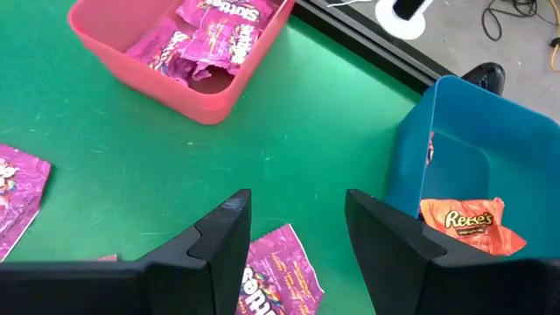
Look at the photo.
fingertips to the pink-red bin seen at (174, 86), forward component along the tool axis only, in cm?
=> 10.8 cm forward.
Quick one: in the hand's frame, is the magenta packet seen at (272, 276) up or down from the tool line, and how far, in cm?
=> Move 10.4 cm down.
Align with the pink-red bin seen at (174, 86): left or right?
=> Left, that's it.
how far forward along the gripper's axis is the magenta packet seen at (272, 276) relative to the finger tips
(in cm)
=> Around 7.4 cm forward.
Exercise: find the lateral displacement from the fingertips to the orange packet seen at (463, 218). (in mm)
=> Probably 153 mm to the right.
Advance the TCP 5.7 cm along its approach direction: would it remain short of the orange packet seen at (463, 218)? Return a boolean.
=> true
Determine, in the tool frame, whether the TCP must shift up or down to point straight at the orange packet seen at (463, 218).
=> The gripper should go down.
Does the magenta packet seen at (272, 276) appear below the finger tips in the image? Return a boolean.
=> True.
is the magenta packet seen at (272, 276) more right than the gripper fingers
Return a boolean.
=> false
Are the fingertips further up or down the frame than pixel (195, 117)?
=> In the frame, the fingertips appear further down.
